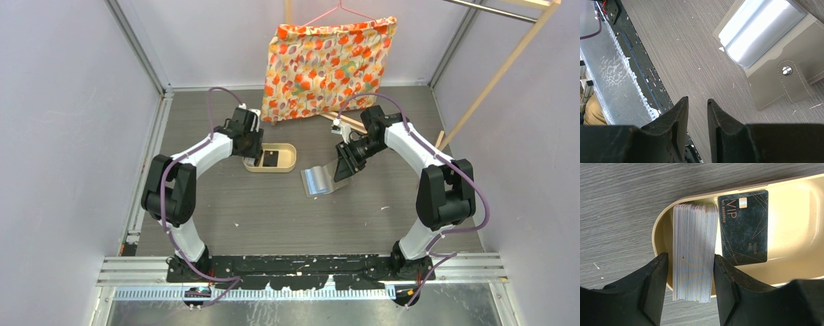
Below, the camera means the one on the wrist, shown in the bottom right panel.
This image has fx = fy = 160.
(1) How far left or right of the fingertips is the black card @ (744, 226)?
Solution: Right 6.1 cm
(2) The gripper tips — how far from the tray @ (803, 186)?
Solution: Approx. 14.4 cm
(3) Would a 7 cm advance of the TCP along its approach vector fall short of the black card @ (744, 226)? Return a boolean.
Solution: False
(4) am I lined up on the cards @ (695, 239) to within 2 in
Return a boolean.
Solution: True
